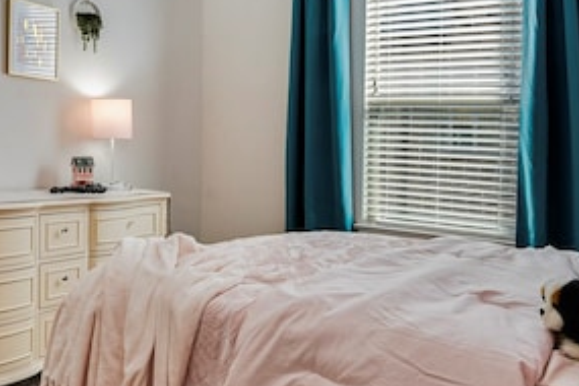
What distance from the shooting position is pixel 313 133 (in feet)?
12.2

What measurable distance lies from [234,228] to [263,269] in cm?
254

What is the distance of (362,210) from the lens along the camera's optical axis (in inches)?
150

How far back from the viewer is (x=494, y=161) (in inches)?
134

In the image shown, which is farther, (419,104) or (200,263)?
(419,104)

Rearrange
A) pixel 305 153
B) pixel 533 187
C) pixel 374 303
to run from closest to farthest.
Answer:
pixel 374 303, pixel 533 187, pixel 305 153

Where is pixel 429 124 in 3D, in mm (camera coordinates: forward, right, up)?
(3590, 815, 404)

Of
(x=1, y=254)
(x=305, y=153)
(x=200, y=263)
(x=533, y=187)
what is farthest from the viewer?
(x=305, y=153)

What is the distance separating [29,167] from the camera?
307cm

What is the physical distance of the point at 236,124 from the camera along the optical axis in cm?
418

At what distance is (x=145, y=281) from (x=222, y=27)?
3.05 meters

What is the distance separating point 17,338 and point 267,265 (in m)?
1.35

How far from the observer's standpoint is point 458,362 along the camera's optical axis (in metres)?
1.10

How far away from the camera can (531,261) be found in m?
2.07

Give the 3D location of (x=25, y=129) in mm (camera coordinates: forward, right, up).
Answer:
(3049, -1379, 334)

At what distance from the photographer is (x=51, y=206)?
8.51ft

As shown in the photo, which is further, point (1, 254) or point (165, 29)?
point (165, 29)

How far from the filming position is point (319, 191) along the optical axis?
3.73 m

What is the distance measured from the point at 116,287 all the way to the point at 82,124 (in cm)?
208

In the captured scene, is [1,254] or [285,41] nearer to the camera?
[1,254]

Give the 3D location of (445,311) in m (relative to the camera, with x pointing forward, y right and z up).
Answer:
(1.29, 0.32, -0.25)

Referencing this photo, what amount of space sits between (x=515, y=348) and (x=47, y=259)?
83.1 inches

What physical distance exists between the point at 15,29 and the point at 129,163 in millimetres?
1079
